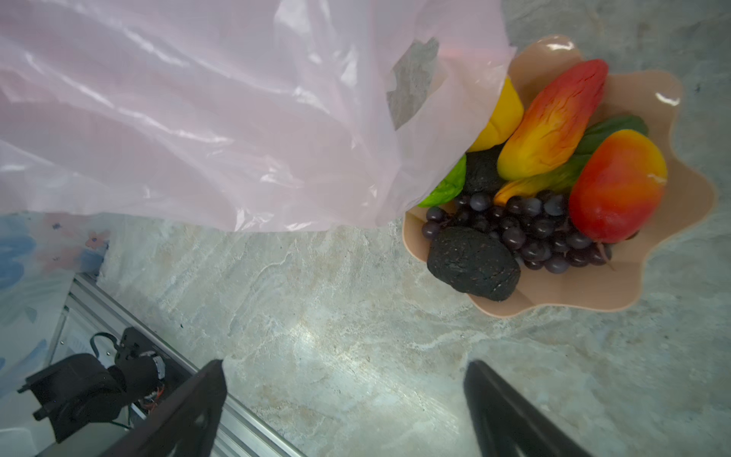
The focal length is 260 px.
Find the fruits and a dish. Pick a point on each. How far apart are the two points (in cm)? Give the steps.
Fruits: pixel (553, 127), depth ≈ 21.7 cm
Dish: pixel (553, 300), depth ≈ 24.1 cm
Offset across the image ≈ 14.4 cm
Depth offset = 24.1 - 21.7 = 2.4 cm
Distance = √(offset across the image² + depth offset²) = √(14.4² + 2.4²) = 14.6 cm
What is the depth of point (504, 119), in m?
0.236
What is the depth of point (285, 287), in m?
0.393
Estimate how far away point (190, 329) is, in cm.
44.3
